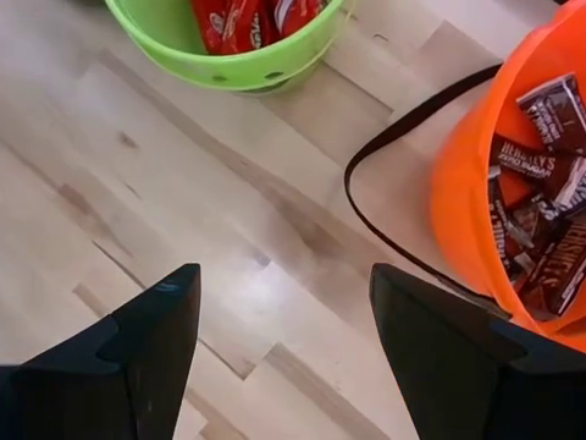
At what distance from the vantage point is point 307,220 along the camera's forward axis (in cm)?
30.8

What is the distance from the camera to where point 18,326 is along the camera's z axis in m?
0.324

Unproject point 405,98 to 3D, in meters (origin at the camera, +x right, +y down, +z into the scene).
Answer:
(0.083, -0.090, 0.303)

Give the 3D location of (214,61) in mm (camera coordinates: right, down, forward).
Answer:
(-39, -79, 194)

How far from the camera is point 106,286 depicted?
31.9 centimetres

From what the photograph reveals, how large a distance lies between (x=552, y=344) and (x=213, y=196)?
0.269 meters

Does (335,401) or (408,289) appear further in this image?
(335,401)

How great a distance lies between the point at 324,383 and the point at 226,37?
0.261m

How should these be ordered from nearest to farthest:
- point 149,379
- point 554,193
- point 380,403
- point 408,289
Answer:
point 149,379 → point 408,289 → point 554,193 → point 380,403

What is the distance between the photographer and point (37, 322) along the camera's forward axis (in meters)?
0.323

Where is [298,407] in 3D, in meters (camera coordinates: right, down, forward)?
(0.004, 0.144, 0.308)

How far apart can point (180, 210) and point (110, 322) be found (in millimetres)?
254

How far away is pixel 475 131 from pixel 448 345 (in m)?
0.128

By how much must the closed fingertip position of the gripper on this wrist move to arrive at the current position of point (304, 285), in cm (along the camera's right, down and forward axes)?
(0.7, 3.2, 19.8)

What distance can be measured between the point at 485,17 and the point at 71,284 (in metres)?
0.385

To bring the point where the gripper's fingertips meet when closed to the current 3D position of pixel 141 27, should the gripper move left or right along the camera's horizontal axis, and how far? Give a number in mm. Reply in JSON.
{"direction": "left", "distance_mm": 86}

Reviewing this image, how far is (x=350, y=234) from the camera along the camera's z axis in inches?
12.03

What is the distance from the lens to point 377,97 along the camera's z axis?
0.305 meters

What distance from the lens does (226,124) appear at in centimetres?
31.2

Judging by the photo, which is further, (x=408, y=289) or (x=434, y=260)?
(x=434, y=260)

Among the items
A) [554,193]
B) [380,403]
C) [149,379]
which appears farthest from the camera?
[380,403]

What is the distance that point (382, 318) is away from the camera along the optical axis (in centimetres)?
10.1

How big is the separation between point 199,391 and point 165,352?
0.270m

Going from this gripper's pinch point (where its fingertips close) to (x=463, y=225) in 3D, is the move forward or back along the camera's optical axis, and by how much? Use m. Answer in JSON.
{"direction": "forward", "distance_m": 0.079}

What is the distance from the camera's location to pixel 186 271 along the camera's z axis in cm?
9.8

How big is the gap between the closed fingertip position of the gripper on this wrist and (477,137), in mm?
111

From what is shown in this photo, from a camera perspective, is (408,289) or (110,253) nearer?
(408,289)
